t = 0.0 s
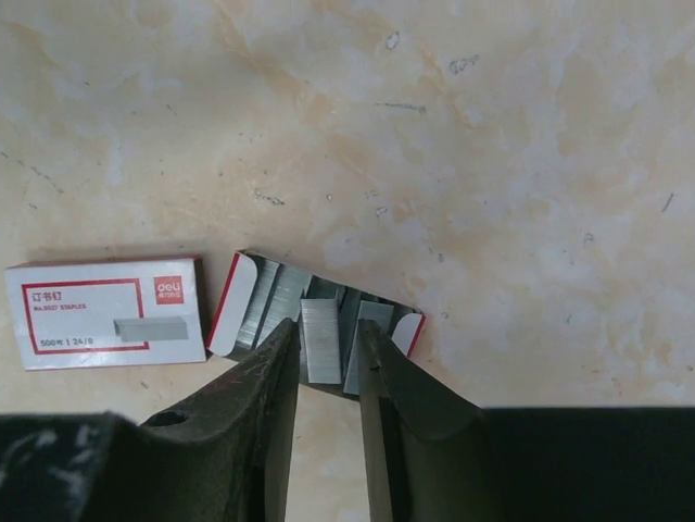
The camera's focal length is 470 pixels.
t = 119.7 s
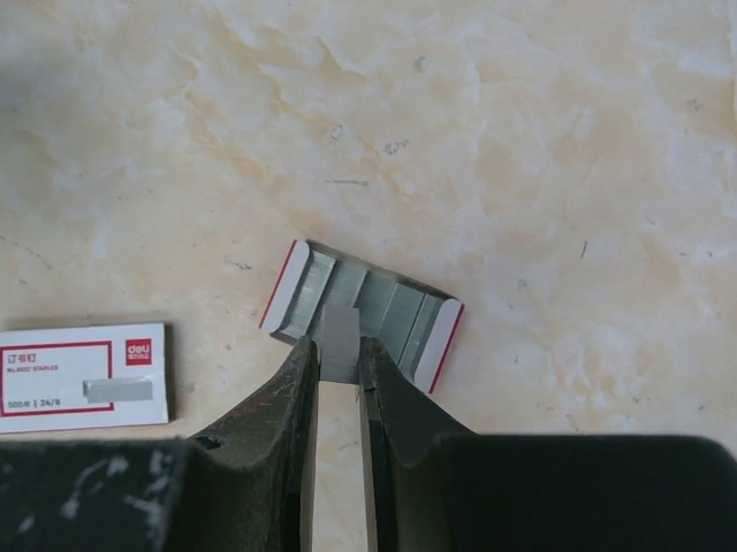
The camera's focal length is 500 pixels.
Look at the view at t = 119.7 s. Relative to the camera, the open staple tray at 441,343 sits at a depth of 20.0 cm.
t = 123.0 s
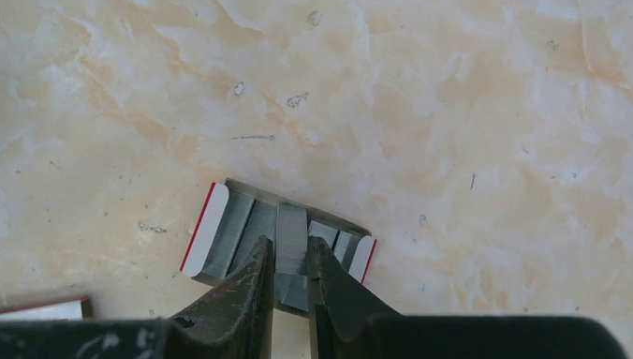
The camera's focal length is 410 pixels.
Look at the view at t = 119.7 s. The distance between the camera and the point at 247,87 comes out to 20.8 cm.
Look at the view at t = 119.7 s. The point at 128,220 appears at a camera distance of 20.2 cm.
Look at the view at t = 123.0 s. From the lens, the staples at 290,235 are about 15.0 cm away.
